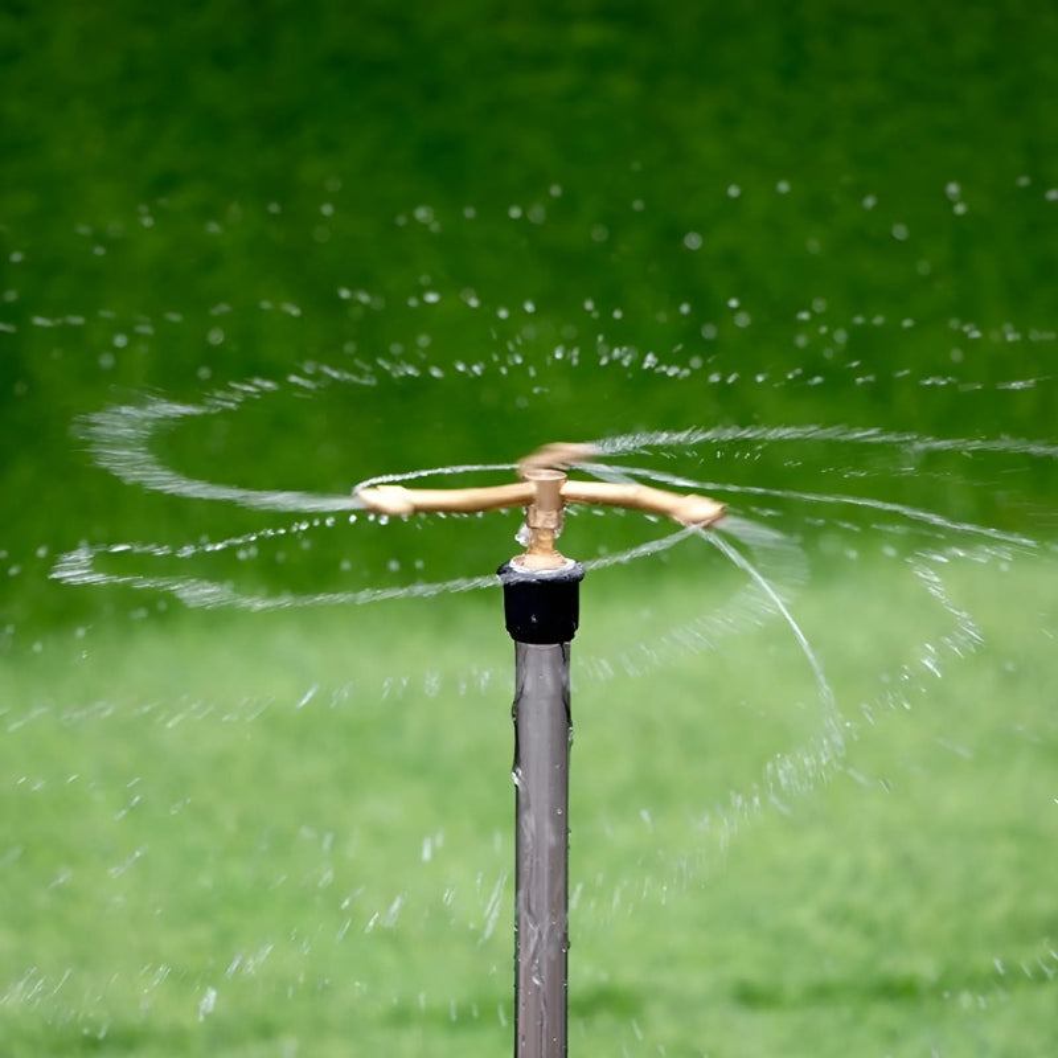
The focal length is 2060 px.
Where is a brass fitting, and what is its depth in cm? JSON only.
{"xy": [542, 499], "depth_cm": 85.5}
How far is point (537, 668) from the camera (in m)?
0.867
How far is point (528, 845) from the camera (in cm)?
89.8
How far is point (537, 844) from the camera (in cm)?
89.6
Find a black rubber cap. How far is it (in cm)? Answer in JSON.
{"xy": [541, 602], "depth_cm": 85.0}
